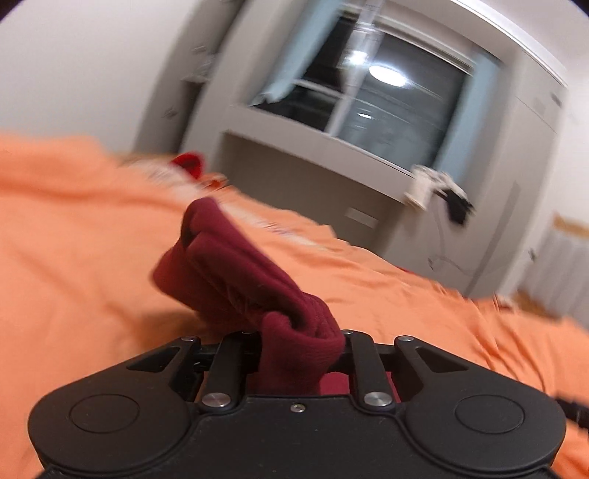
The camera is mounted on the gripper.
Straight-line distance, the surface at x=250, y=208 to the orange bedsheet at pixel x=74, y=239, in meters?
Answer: 0.840 meters
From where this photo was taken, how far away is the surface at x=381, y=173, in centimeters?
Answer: 162.8 centimeters
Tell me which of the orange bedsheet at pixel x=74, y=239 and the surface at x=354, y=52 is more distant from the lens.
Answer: the surface at x=354, y=52
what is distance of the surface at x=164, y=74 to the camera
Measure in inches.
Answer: 56.4 inches
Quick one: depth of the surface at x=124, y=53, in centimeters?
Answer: 102.0 centimeters
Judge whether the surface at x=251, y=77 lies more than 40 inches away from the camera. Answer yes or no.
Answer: yes
